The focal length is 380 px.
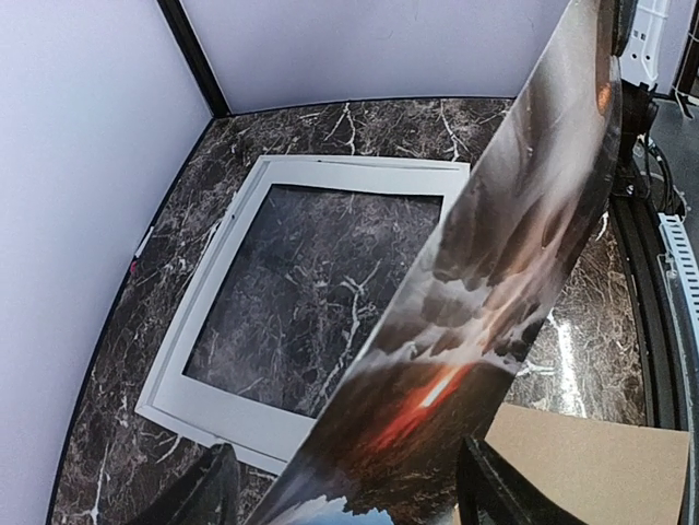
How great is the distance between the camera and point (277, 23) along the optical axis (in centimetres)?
61.3

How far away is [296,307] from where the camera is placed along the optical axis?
441 mm

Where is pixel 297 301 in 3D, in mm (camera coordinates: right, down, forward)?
(-51, 45, 446)

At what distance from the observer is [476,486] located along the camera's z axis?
0.076 metres

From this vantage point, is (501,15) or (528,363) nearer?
(528,363)

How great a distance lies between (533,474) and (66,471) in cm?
57.4

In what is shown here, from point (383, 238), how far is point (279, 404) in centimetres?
23.5

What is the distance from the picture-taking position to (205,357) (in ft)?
1.402

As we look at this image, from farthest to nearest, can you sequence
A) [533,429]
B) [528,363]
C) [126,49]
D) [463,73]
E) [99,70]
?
1. [463,73]
2. [126,49]
3. [99,70]
4. [528,363]
5. [533,429]

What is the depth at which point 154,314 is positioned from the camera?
48.2cm

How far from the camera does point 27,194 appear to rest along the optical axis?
0.372 m

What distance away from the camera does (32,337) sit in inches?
14.97

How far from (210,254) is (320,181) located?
0.189 metres

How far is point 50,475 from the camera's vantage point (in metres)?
0.371

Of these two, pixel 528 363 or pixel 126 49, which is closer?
pixel 528 363

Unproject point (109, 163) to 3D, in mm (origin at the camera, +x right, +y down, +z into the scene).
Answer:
(-373, -162, 514)

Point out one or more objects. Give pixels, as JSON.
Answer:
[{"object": "sheet", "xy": [512, 252]}]

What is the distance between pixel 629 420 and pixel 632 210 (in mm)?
286
